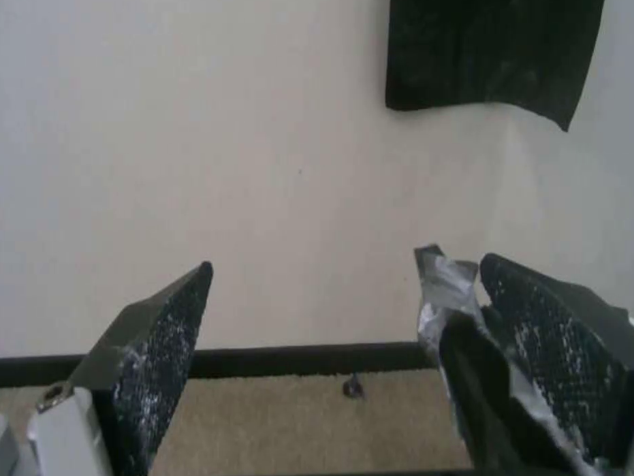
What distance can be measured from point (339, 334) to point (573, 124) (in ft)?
1.597

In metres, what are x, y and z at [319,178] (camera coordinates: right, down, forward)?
(0.003, -0.073, 0.540)

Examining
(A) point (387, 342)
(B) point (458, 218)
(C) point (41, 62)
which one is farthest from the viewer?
(A) point (387, 342)

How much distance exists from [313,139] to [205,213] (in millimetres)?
202

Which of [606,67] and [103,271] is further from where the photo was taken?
[103,271]

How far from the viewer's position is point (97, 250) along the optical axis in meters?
0.571

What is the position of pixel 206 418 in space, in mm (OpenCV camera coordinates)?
(-207, 254, 619)

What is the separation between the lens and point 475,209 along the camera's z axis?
57.8cm

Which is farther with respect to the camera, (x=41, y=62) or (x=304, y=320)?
(x=304, y=320)

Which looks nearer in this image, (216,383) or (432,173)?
(432,173)

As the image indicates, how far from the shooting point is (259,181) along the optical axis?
1.761 feet

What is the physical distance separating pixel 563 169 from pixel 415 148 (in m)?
0.268

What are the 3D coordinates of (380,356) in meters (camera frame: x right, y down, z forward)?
(0.131, 0.184, 0.683)

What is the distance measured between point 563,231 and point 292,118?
52.3 centimetres

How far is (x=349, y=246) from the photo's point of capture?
59.1cm

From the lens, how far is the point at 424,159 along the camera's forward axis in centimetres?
53.7

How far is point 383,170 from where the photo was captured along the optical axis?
0.540 meters

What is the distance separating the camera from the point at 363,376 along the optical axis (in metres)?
0.685

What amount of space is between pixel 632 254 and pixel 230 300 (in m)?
0.783

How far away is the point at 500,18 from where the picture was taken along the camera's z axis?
1.503 ft

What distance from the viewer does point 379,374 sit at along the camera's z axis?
689 mm

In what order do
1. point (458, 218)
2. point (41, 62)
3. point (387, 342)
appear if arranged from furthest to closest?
point (387, 342) → point (458, 218) → point (41, 62)

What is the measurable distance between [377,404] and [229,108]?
0.483 meters
